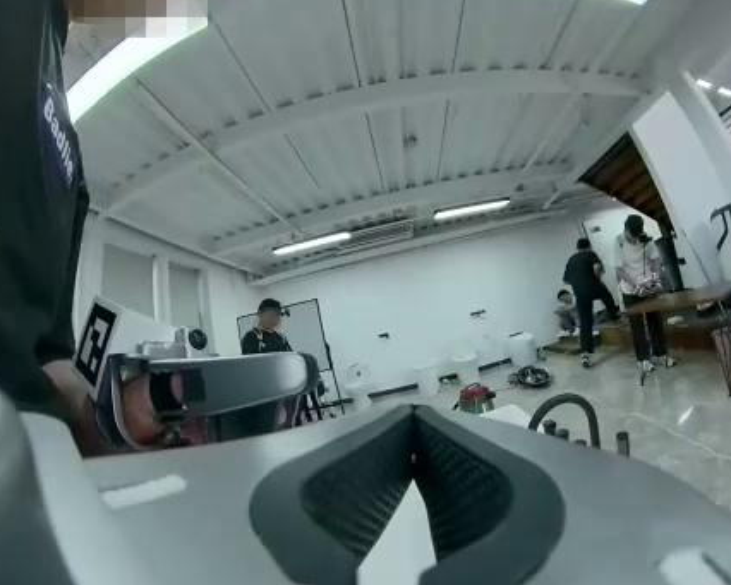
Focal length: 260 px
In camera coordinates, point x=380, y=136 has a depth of 232 centimeters.
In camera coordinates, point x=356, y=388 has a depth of 419 centimeters.
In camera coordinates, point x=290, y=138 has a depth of 217 centimeters.
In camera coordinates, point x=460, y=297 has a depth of 466 centimeters.
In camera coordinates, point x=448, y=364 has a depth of 459 centimeters.
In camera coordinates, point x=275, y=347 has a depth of 231 centimeters.
